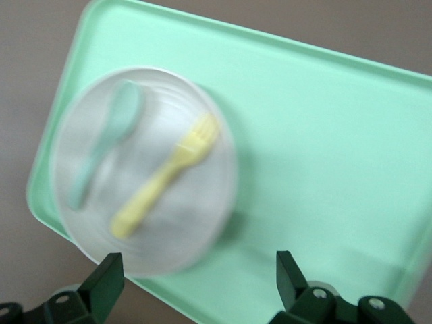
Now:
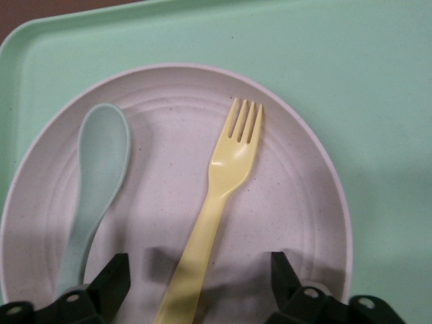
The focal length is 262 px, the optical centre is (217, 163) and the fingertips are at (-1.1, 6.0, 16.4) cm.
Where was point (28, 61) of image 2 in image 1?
[106, 20]
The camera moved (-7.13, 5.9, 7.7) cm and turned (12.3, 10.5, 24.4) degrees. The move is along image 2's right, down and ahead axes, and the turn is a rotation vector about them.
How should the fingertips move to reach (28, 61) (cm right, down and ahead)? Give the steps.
Same point in image 1: (106, 20)
Lens distortion: small
Corrected for the turn = (106, 20) rotated by (-12.3, -10.5, -24.4) degrees = (14, 142)
Parallax in y = 142 - 61 = 81 px
Pixels from centre = 142 - 163 = -21 px
Depth = (focal length · move down - pixels from centre · move ahead) / parallax = (262 · 5.9 - (-21) · 7.7) / 81 = (1545.8 - (-161.7)) / 81 = 1707.5 / 81 = 21.1 cm
Right of the camera ≈ -15.5 cm
Down from the camera ≈ -8.3 cm
From the fingertips = (right, down, depth) - fingertips = (-15.5, -8.3, 21.1) - (-1.1, 6.0, 16.4) = (-14.4, -14.3, 4.7) cm
Would closing now pinch that exact spot? no
